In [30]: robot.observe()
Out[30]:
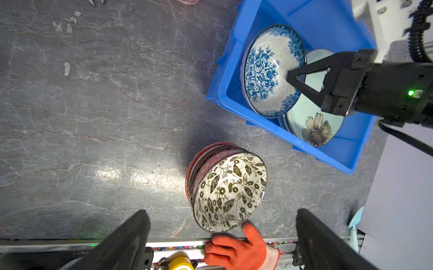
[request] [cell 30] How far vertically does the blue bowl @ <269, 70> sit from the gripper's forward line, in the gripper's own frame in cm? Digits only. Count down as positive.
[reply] -6.1
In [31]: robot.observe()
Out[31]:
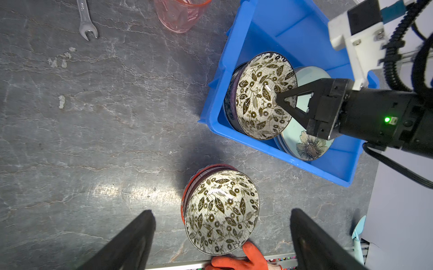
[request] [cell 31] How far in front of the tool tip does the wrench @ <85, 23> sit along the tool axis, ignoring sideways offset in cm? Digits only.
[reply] 19.1
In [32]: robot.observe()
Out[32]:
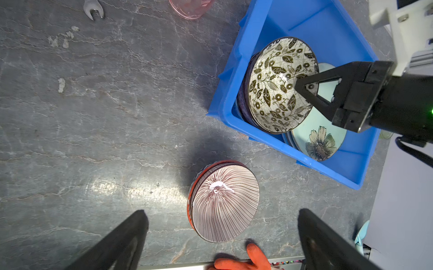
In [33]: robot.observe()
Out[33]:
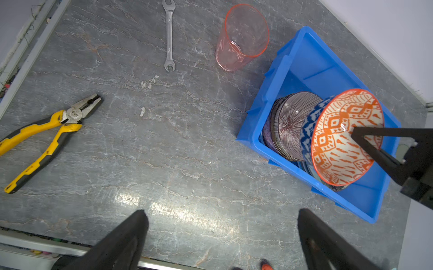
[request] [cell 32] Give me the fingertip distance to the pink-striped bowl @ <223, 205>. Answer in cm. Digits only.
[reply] 19.0
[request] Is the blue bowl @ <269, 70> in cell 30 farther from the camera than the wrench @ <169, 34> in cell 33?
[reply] no
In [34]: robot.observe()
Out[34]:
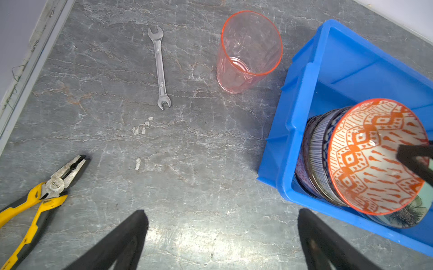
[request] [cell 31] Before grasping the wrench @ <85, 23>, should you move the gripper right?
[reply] no
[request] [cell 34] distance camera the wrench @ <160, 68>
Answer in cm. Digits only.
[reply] 25.7
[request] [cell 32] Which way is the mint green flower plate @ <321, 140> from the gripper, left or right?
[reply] right
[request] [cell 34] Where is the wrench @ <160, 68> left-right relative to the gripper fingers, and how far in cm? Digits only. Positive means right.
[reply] -9.5
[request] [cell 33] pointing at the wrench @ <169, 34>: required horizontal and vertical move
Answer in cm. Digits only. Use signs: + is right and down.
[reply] (-9.4, -11.5)
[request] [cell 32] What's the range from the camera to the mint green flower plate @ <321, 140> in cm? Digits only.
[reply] 35.7
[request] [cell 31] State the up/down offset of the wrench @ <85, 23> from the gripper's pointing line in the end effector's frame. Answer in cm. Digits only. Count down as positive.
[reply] -12.0
